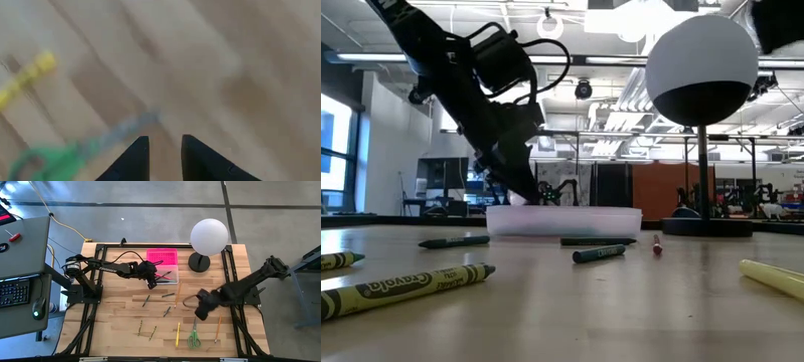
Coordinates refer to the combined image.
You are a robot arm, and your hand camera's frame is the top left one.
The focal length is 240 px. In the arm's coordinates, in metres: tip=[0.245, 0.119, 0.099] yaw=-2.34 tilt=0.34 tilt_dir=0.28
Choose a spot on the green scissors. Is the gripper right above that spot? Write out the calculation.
Green scissors: at (60, 160)
Going straight down, the gripper lands at: (190, 102)
Error right in the picture ~ -0.132 m
Error up in the picture ~ -0.069 m
Picture right, in the arm's axes = (cos(yaw), sin(yaw)) = (cos(-2.34), sin(-2.34)) = (-0.696, -0.718)
Picture up, in the arm's axes = (-sin(yaw), cos(yaw)) = (0.718, -0.696)
Move = error right * picture right + error up * picture up = -0.132 * (-0.696, -0.718) + (-0.069) * (0.718, -0.696) = (0.042, 0.143) m
Goal = tip + move = (0.245, 0.119) + (0.042, 0.143) = (0.287, 0.262) m
Distance to move = sqrt(0.042**2 + 0.143**2) = 0.149 m
Lined up (within 0.02 m)? 0.149 >= 0.02, so no
